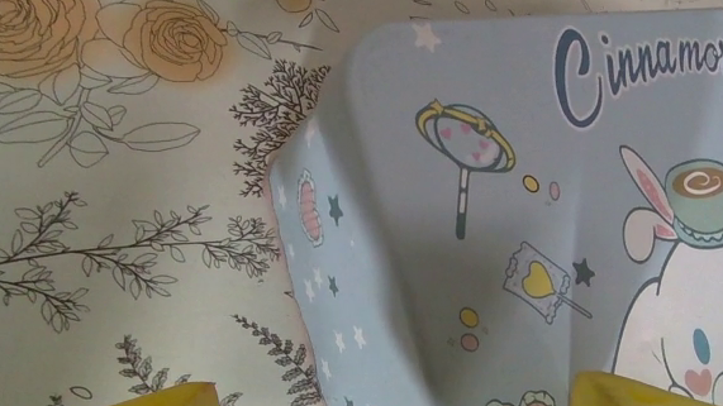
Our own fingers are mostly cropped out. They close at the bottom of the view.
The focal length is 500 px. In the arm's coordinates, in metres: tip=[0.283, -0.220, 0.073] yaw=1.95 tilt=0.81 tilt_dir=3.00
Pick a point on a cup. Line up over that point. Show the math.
Cup: at (707, 194)
Going straight down, the gripper lands at: (393, 403)
Error right in the picture ≈ 0.081 m
Error up in the picture ≈ 0.046 m
Picture right, in the arm's axes = (cos(yaw), sin(yaw)) = (cos(1.95), sin(1.95)) = (-0.370, 0.929)
Picture up, in the arm's axes = (-sin(yaw), cos(yaw)) = (-0.929, -0.370)
Move = error right × picture right + error up × picture up = 0.081 × (-0.370, 0.929) + 0.046 × (-0.929, -0.370) = (-0.073, 0.058) m
Goal = tip + move = (0.283, -0.220) + (-0.073, 0.058) = (0.210, -0.162) m
Distance to move = √((-0.073)² + 0.058²) = 0.093 m
Lined up before the move (within 0.02 m)? 0.093 ≥ 0.02, so no
